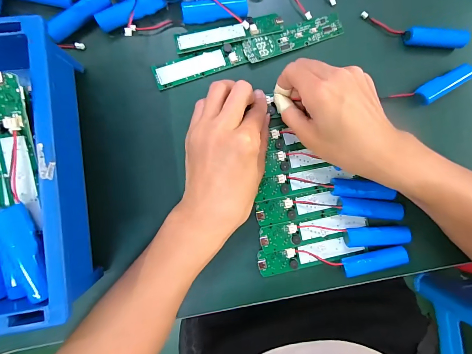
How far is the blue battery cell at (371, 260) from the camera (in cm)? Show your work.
Edges: (343, 269), (407, 252)
Actual span ≈ 6.8 cm
Apparent span = sqrt((407 - 343)^2 + (269 - 252)^2) = 66 px
Focal length ≈ 280 px
Distance from the camera = focal length * actual span / apparent span = 280 * 6.8 / 66 = 28.8 cm
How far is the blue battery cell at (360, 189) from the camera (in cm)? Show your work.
Edges: (333, 187), (397, 192)
Actual span ≈ 6.6 cm
Apparent span = sqrt((397 - 333)^2 + (192 - 187)^2) = 64 px
Distance from the camera = focal length * actual span / apparent span = 280 * 6.6 / 64 = 28.9 cm
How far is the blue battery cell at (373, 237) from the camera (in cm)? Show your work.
Edges: (344, 237), (411, 236)
Actual span ≈ 6.9 cm
Apparent span = sqrt((411 - 344)^2 + (237 - 236)^2) = 67 px
Distance from the camera = focal length * actual span / apparent span = 280 * 6.9 / 67 = 28.8 cm
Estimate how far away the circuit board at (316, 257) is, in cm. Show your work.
Edges: (258, 267), (362, 248)
Actual span ≈ 10.9 cm
Apparent span = sqrt((362 - 258)^2 + (267 - 248)^2) = 106 px
Distance from the camera = focal length * actual span / apparent span = 280 * 10.9 / 106 = 28.8 cm
